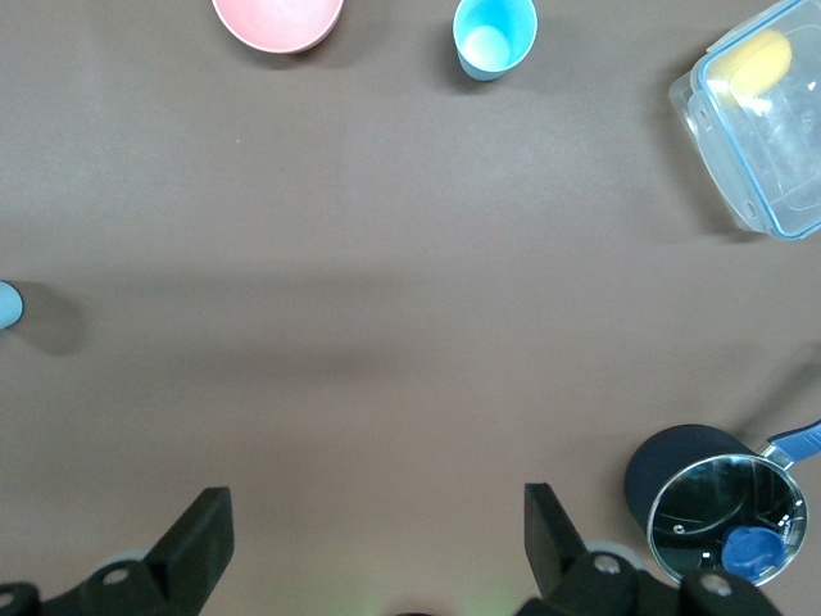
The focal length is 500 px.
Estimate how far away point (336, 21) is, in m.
0.526
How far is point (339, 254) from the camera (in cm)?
57.8
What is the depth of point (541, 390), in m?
0.604
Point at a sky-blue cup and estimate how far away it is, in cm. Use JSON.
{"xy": [494, 31], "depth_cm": 51.8}
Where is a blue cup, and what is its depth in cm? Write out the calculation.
Pixel: (9, 298)
Edge pixels: (11, 286), (11, 325)
Size in pixels = 325 - 286 = 39 px
True size: about 4.6 cm
Distance = focal length * true size / size in pixels = 500 * 4.6 / 39 = 59.0 cm
